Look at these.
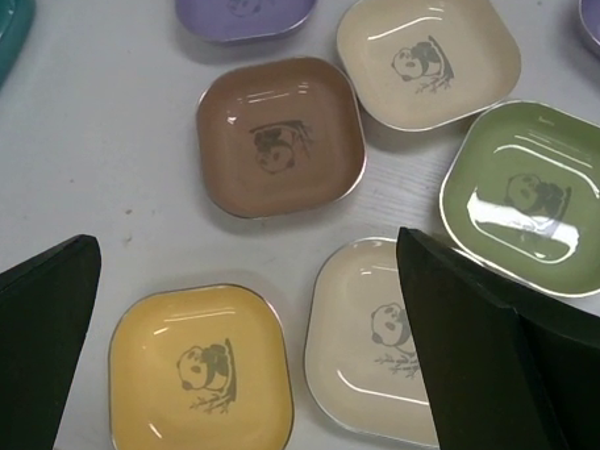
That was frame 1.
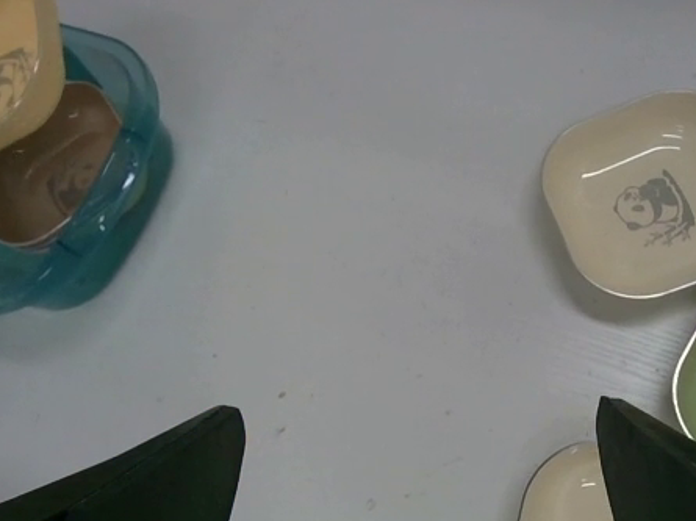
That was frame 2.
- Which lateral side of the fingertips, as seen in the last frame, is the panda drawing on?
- Right
